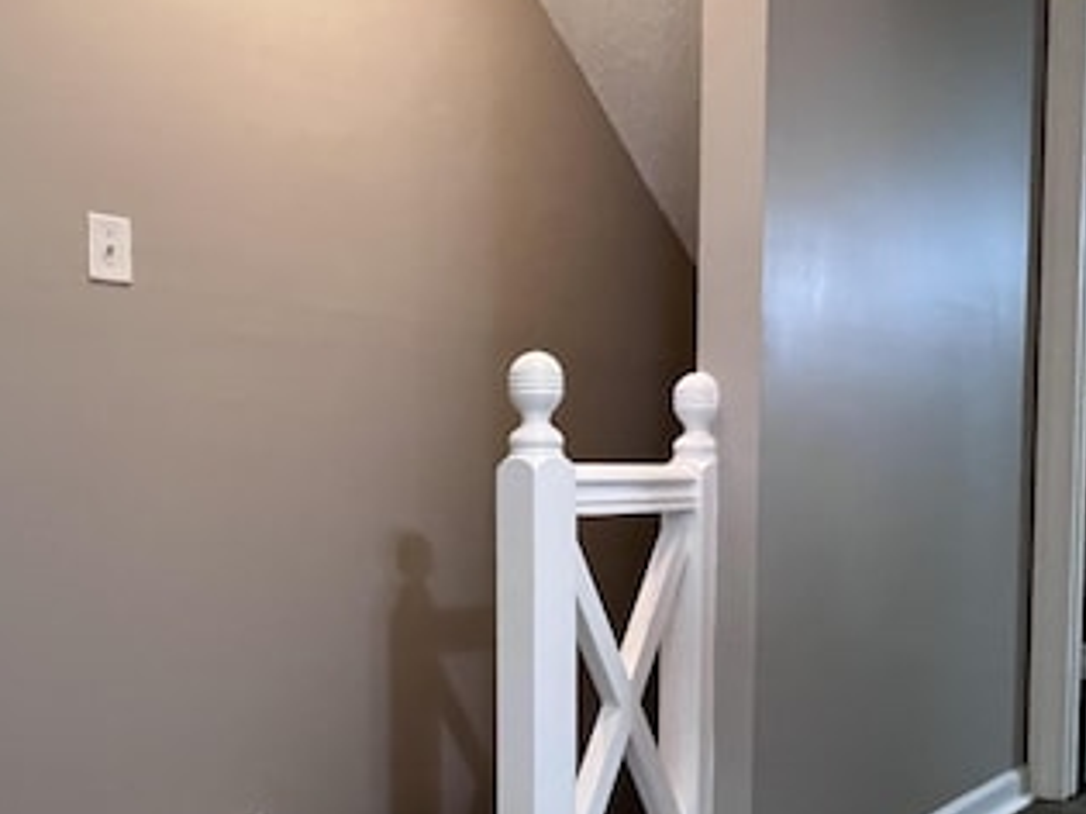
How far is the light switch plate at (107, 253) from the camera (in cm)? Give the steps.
Endpoints: (109, 213), (111, 284)
Real size ≈ 12.6 cm
Size in pixels = √((111 - 109)² + (284 - 213)²) = 71 px
Focal length ≈ 880 px
Distance = focal length × real size / size in pixels = 880 × 12.6 / 71 = 156.2 cm
